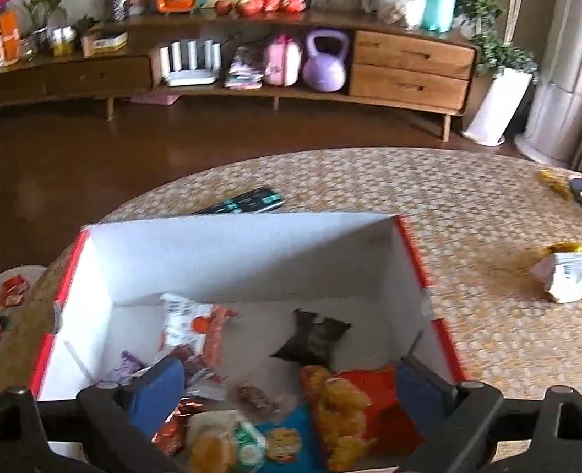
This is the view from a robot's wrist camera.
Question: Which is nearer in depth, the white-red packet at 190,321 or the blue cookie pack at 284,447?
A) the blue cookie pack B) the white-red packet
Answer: A

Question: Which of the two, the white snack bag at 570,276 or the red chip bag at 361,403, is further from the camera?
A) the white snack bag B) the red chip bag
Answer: A

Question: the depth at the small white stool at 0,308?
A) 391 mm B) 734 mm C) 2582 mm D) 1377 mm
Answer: B

